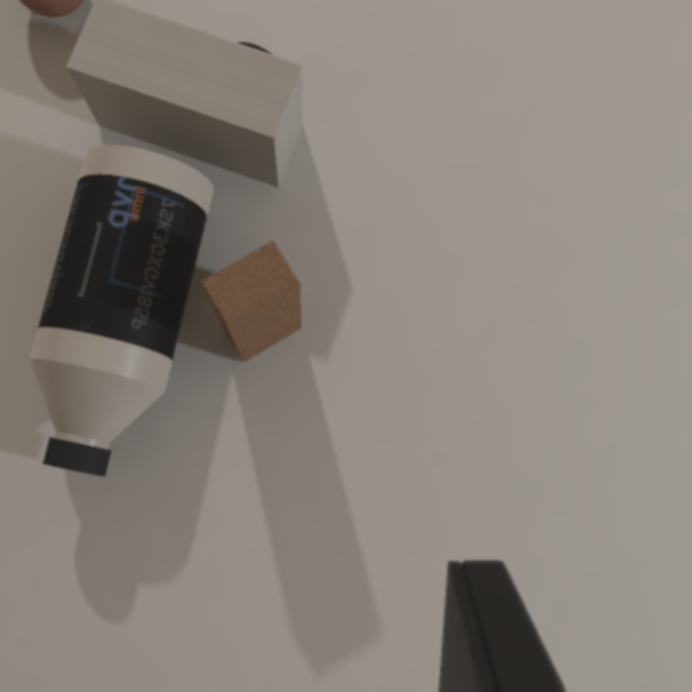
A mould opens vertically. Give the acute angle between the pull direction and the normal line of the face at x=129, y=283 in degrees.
20
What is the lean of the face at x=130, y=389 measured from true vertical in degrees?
34
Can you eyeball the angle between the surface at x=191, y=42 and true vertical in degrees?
90
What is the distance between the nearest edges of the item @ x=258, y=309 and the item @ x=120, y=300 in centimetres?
1.6
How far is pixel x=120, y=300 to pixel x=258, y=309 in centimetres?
7.4
